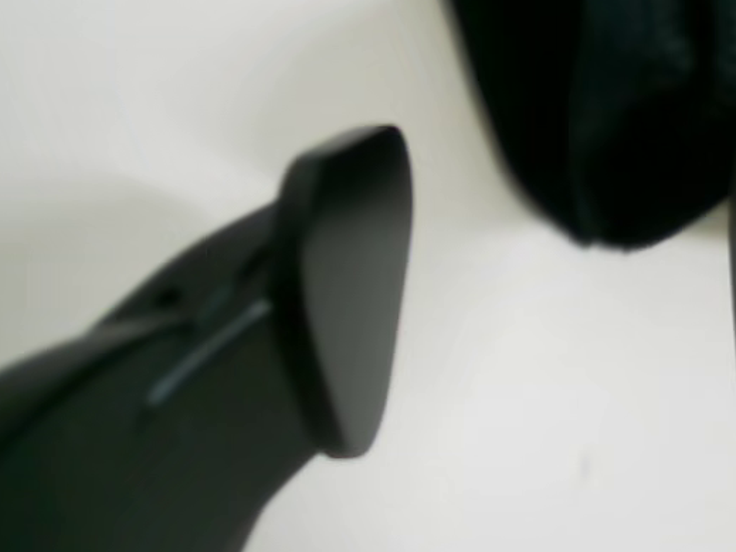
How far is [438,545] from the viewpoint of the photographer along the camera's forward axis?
0.162 m

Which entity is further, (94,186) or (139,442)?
(94,186)

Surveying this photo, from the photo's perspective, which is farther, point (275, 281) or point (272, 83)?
point (272, 83)

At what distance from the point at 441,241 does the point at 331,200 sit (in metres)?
0.075

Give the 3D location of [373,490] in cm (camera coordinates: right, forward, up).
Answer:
(0.2, 16.8, -4.4)

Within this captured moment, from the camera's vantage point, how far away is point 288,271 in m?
0.088

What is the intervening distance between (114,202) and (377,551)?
0.321 ft

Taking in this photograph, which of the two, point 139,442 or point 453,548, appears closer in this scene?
point 139,442

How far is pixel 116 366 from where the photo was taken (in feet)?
0.247

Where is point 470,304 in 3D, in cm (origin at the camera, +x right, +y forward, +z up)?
(2.2, 16.3, -0.6)

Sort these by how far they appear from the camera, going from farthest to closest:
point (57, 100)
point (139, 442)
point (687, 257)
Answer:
1. point (57, 100)
2. point (687, 257)
3. point (139, 442)

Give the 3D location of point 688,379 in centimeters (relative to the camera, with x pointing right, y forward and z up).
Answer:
(6.3, 14.5, -2.1)

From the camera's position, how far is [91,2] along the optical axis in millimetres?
203

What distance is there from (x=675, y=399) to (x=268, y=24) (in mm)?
123

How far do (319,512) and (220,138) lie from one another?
3.34 inches

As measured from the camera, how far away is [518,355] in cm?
15.9

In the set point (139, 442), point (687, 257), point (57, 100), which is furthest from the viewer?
point (57, 100)

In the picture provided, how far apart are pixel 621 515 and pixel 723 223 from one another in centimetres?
6.2

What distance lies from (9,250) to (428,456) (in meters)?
0.109

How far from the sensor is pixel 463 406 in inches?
6.39

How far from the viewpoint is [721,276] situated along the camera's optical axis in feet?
0.472

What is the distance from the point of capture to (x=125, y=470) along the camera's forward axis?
2.98 inches

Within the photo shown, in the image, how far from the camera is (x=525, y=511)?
156 mm
